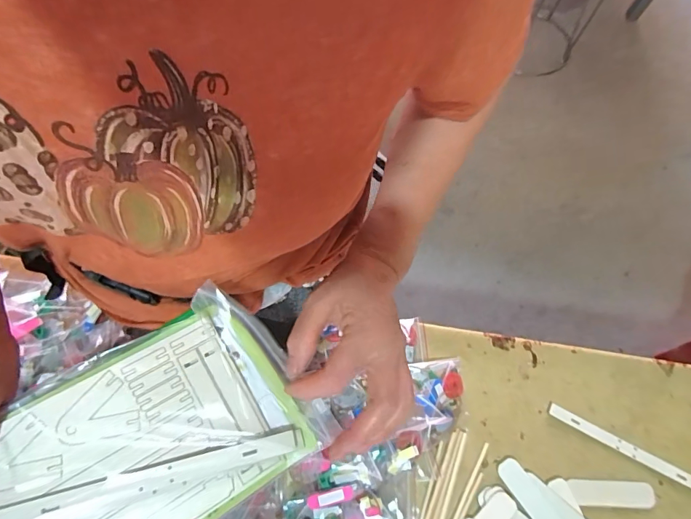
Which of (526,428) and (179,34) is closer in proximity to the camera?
(179,34)

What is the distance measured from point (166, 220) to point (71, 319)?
1.313ft

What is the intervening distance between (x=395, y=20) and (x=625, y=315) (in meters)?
1.48

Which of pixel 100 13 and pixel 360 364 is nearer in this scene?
pixel 100 13

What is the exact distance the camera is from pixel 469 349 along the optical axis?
54.7 centimetres

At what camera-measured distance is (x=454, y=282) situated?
1.35 m

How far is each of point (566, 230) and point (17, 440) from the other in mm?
1577

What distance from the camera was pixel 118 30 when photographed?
0.15 m

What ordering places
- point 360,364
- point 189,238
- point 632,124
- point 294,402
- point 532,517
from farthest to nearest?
point 632,124 > point 532,517 > point 294,402 > point 360,364 > point 189,238

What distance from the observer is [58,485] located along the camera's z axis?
270mm

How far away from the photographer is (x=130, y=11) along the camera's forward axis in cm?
14.5

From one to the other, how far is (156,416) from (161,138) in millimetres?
208

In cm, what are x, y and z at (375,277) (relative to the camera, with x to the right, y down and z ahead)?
(2.4, 1.4, 32.1)

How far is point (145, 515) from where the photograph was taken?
0.28 meters

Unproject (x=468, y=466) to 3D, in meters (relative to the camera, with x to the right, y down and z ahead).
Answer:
(0.148, 0.249, 0.492)

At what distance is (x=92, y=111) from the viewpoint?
0.17 m

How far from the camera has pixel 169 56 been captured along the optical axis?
16.1 cm

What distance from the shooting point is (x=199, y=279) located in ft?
0.96

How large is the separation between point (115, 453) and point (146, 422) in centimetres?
2.6

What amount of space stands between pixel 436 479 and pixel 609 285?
119.9 cm

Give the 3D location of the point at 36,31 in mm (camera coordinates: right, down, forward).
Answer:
(-110, -81, 145)

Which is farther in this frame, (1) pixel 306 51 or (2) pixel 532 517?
(2) pixel 532 517

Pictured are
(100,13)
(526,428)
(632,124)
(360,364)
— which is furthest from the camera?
(632,124)
